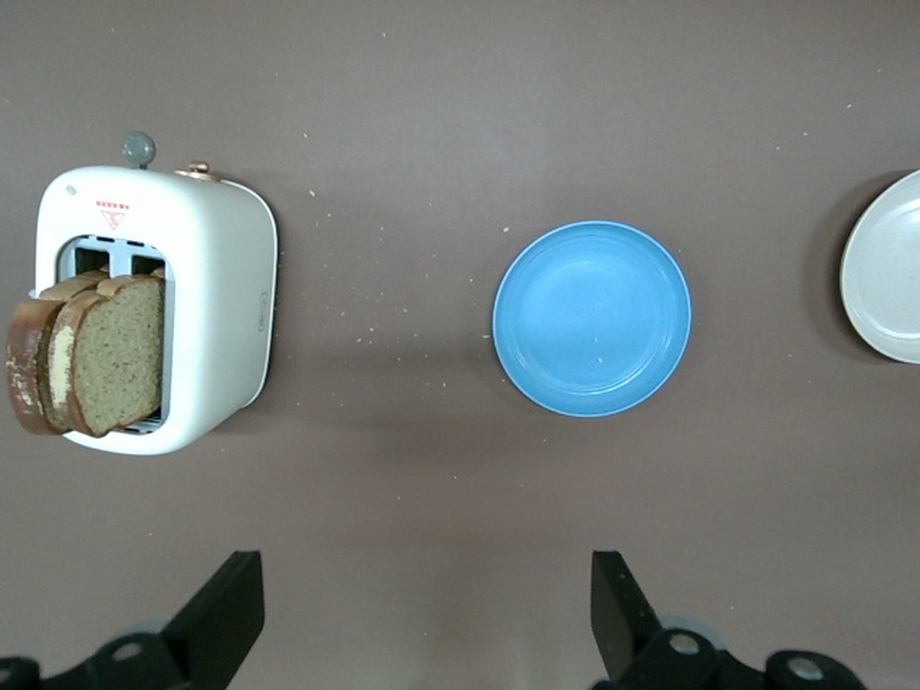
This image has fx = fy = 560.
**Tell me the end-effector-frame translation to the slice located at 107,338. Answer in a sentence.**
Move 9.2 inches left, 2.0 inches up and 8.6 inches forward.

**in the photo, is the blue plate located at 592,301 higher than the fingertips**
Yes.

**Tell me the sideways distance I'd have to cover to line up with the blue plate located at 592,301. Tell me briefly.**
5.5 inches right, more or less.

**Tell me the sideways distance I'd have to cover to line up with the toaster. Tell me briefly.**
7.4 inches left, more or less.

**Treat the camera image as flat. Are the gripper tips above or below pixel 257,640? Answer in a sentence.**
The gripper tips appear above pixel 257,640 in the camera image.

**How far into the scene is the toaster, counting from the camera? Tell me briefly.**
Approximately 16.0 inches.

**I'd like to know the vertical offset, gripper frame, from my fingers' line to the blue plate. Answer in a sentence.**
You need 3.0 inches up.

